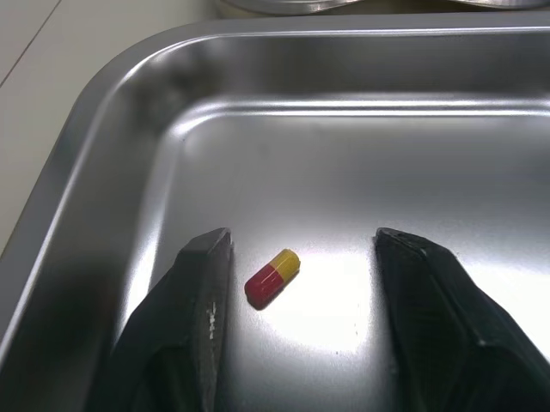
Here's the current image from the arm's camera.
[request] Looking at this photo, what's the depth of the red-yellow capsule seen at column 272, row 277?
[reply] 9.4 cm.
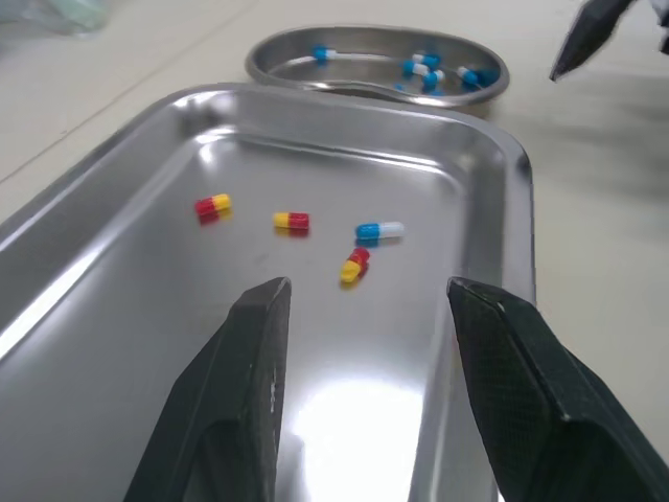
[request] Looking at this photo, what's the depth of the spot at pixel column 135, row 110?
[reply] 29.2 cm.
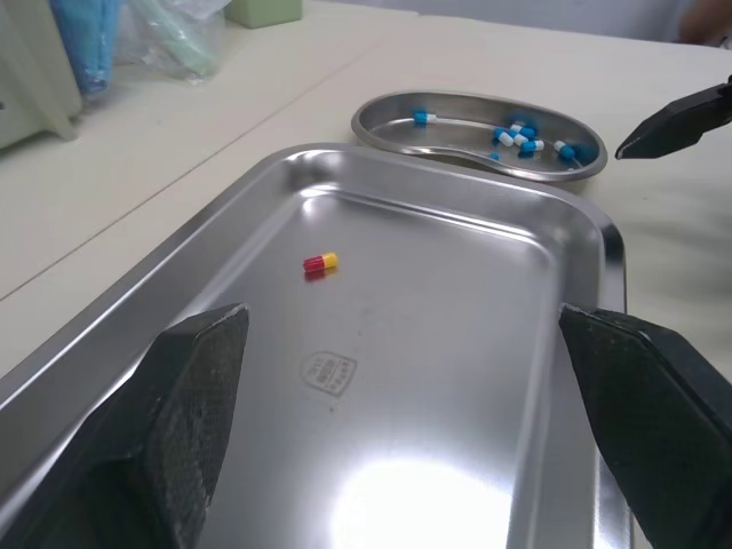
[request] Looking at this photo, what's the depth of the capsule seen at column 320, row 264?
[reply] 24.2 cm.
